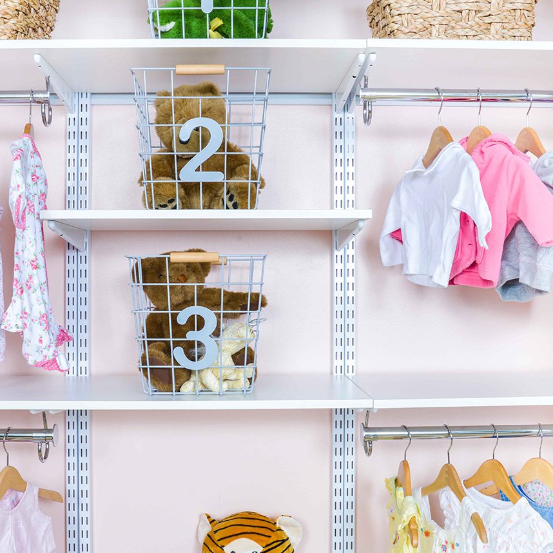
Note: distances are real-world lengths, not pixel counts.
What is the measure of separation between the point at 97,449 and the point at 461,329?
37.8 inches

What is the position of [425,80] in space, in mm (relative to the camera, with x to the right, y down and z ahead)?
(350, -460, 1466)

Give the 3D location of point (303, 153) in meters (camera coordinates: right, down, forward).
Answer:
(0.07, -0.31, 1.56)

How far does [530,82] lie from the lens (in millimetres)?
1474

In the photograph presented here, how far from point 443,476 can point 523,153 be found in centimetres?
76

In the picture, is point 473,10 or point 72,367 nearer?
point 473,10

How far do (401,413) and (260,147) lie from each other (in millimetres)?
756

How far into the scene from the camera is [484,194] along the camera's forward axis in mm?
1301

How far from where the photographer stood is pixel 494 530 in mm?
1256

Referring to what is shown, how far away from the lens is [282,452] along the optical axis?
1553 mm

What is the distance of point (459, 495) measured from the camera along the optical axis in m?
1.32

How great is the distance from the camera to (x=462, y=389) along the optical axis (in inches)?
52.7

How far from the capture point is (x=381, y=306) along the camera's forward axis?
5.13 ft

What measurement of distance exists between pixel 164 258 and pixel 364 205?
529 millimetres

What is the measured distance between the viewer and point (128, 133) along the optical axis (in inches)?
61.3

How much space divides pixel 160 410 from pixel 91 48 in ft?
2.75

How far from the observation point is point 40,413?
1568mm

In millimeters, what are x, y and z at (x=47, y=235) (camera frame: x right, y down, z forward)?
(-562, -100, 1555)

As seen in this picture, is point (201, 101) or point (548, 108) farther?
point (548, 108)

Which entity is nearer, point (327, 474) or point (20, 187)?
point (20, 187)

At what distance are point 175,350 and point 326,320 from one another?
17.6 inches
